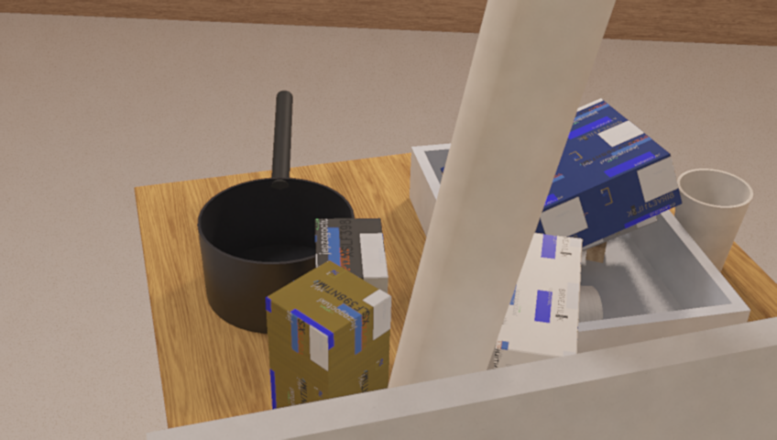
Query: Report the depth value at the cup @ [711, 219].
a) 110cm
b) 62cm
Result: a)
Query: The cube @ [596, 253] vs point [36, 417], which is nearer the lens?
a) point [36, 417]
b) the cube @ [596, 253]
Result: b)
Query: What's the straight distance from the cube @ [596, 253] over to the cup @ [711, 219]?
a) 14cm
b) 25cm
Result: a)
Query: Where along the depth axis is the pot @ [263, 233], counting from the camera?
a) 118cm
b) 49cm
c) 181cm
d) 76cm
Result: a)
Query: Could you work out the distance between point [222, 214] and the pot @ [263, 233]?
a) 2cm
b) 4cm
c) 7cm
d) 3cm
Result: c)
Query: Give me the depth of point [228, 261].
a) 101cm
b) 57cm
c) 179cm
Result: a)
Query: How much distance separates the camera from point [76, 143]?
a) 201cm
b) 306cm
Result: b)
